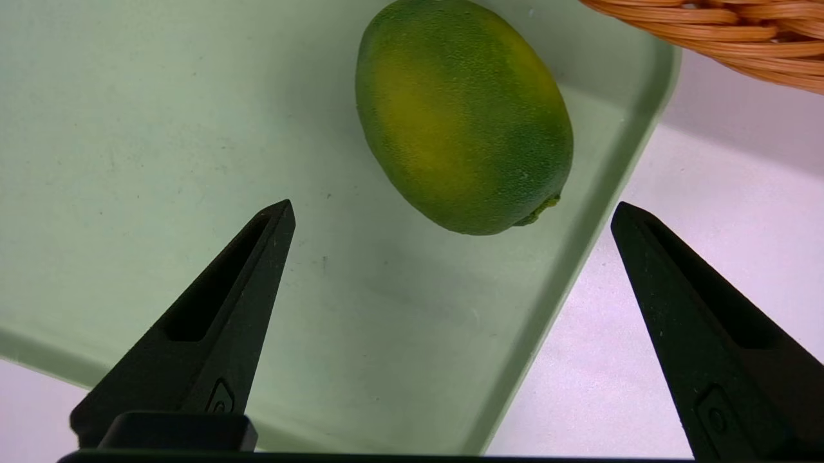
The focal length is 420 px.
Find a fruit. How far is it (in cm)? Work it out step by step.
Pixel: (461, 110)
Endpoints: (380, 164), (541, 62)
Span in the image = √((541 − 380)² + (164 − 62)²) = 191 px
Physical span ≈ 5.9 cm
Depth = focal length × physical span / span in the image = 420 × 5.9 / 191 = 13.0 cm
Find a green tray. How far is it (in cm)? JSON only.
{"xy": [178, 118], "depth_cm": 19.5}
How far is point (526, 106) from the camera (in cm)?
12.2
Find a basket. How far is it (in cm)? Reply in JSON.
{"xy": [759, 36], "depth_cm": 9.0}
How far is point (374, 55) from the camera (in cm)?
13.2
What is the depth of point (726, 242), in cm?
19.9
